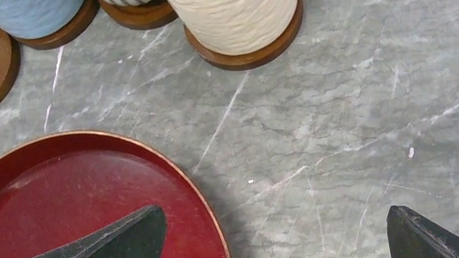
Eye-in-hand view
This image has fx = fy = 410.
Robot, how far forward along the approach axis is the brown coaster at (x=42, y=43) from your fingertips?
(A) 162 mm (B) 266 mm (C) 98 mm
Answer:
(B)
Sideways adjustment for the brown coaster at (x=42, y=43)?
(A) right by 241 mm (B) left by 241 mm
Answer:
(B)
